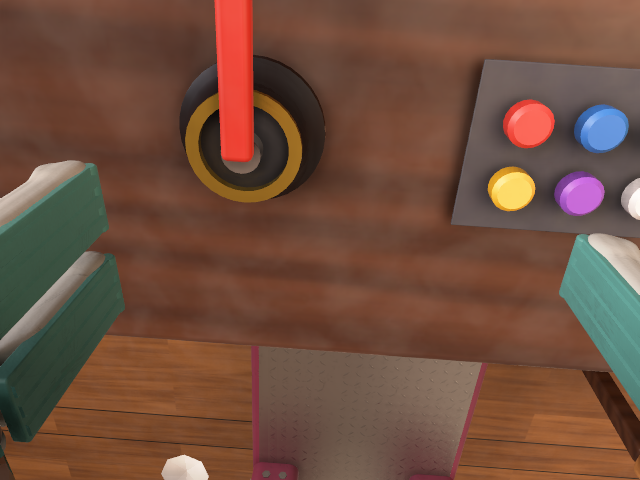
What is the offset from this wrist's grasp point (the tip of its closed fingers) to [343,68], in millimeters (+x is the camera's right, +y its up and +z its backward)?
(11, 113, -187)

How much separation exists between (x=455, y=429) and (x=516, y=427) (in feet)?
1.455

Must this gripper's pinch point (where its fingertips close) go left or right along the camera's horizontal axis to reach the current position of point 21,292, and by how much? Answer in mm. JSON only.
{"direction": "left", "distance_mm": 63}

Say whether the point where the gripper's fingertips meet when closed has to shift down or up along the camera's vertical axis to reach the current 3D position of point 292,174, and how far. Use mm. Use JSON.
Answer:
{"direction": "up", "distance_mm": 44}

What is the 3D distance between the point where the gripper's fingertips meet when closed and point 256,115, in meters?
0.192

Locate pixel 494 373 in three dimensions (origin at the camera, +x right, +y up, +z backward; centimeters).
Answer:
(50.4, -38.5, -144.4)

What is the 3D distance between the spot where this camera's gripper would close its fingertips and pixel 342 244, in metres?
0.251

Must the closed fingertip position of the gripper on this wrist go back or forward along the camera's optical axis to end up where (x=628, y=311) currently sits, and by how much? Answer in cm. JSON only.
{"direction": "back", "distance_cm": 3.0}

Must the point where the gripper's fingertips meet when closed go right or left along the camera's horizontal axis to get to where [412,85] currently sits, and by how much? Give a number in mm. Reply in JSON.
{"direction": "right", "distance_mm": 55}

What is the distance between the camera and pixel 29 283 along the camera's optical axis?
10.0 cm

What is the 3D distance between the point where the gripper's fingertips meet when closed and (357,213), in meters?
0.239

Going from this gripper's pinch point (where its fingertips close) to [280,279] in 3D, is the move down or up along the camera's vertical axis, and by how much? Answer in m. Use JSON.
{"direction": "down", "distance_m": 0.029}

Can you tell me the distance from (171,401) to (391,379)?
0.772 meters

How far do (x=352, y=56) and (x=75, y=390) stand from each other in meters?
1.579

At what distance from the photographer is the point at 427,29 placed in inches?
12.06

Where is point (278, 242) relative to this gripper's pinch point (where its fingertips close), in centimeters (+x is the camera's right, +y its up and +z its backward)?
(-3.6, 0.1, -25.2)

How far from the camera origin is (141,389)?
1.542m

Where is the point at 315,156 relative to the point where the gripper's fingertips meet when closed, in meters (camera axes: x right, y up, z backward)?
(-0.007, 0.059, -0.204)

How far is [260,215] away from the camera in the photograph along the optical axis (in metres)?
0.374

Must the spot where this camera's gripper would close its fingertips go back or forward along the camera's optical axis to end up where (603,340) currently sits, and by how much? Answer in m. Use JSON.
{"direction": "back", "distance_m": 0.021}
